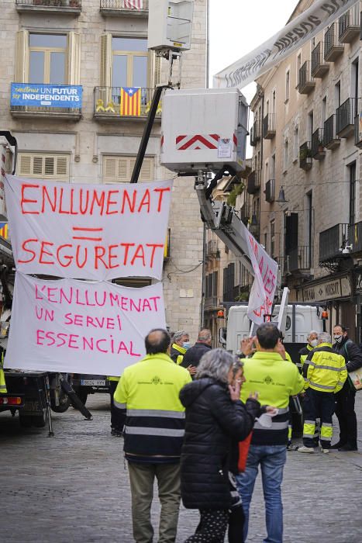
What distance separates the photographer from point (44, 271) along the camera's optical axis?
1029 centimetres

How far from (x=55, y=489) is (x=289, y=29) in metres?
6.43

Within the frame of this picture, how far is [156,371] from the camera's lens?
7121mm

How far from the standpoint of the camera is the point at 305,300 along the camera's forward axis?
4178 centimetres

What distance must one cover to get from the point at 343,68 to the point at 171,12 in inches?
800

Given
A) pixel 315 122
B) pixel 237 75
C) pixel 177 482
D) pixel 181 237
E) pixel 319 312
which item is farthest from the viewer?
pixel 315 122

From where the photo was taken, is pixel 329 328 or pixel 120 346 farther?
pixel 329 328

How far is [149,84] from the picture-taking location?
33938 millimetres

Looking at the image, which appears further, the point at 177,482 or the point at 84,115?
the point at 84,115

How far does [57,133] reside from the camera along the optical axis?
3428 centimetres

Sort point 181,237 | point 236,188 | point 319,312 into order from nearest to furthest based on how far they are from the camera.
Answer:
point 319,312 < point 181,237 < point 236,188

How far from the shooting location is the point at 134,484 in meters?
7.11

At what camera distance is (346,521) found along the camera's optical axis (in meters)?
8.83

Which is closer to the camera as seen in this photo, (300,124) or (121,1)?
(121,1)

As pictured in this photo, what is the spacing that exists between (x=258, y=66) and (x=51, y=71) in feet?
74.1

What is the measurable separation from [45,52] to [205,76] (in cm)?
545

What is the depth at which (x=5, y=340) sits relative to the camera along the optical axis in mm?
14758

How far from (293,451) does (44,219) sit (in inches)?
240

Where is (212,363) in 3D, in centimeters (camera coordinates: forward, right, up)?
(648, 20, -58)

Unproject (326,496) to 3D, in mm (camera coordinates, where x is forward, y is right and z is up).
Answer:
(10227, 1454, -2247)

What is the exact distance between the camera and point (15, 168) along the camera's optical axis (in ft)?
45.1

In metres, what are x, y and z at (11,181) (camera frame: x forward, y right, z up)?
(10.43, -1.73, 0.91)

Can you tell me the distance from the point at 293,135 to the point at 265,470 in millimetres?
40041
